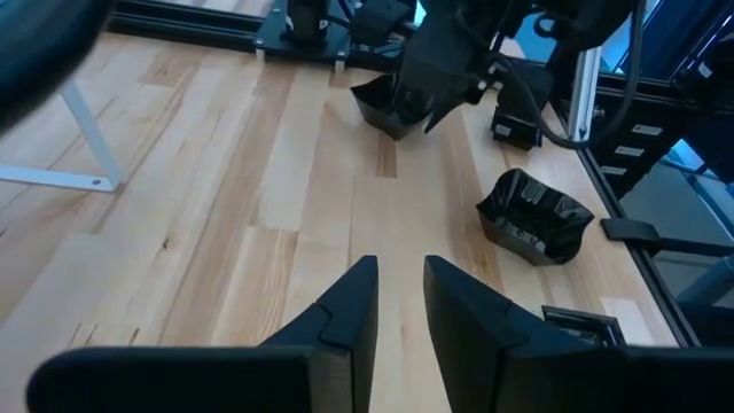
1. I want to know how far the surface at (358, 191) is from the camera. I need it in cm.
36.5
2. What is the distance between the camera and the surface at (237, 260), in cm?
29.4
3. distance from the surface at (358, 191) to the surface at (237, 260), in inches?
5.2
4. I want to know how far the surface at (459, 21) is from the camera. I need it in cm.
27.9
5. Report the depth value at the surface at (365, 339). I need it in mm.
70
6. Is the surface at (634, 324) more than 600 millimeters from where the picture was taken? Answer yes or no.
No
